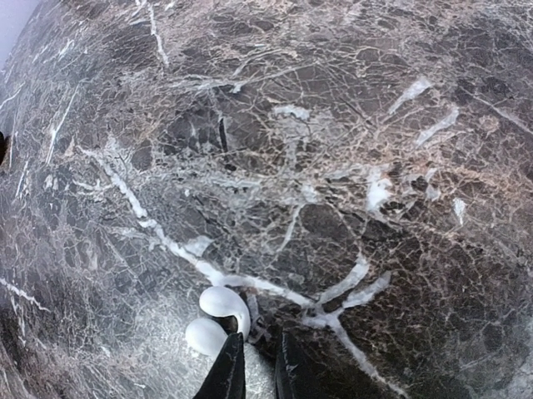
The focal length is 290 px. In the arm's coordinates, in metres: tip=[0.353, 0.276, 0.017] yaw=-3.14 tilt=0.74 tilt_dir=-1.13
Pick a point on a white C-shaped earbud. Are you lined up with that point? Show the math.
White C-shaped earbud: pixel (206, 336)
Spot straight below the gripper: (259, 344)
Error right in the picture ≈ -0.022 m
Error up in the picture ≈ 0.001 m
Picture right, in the arm's axes = (cos(yaw), sin(yaw)) = (cos(-3.14), sin(-3.14)) = (-1.000, -0.002)
Picture up, in the arm's axes = (-sin(yaw), cos(yaw)) = (0.002, -1.000)
Move = error right · picture right + error up · picture up = -0.022 · (-1.000, -0.002) + 0.001 · (0.002, -1.000) = (0.022, -0.001) m
Target = tip + move = (0.353, 0.276) + (0.022, -0.001) = (0.375, 0.275) m
Distance to move = √(0.022² + (-0.001)²) = 0.022 m
Lined up (within 0.02 m)? 0.022 ≥ 0.02, so no
